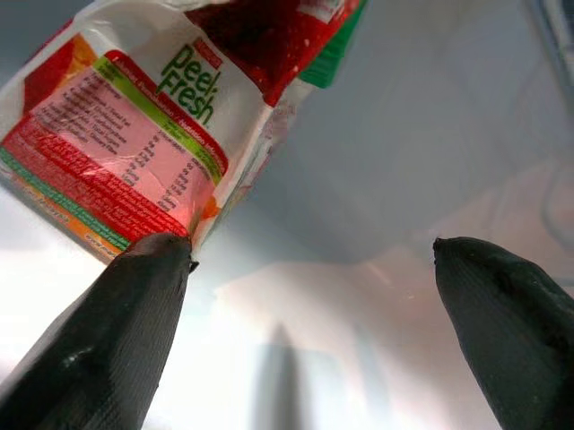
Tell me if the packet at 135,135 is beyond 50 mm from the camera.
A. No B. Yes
B
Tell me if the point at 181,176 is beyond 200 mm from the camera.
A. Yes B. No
B
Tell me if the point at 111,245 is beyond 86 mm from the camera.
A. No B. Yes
B
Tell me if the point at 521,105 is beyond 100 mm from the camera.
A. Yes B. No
A
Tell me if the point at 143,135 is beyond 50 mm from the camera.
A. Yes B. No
A
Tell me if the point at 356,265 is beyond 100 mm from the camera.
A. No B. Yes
B
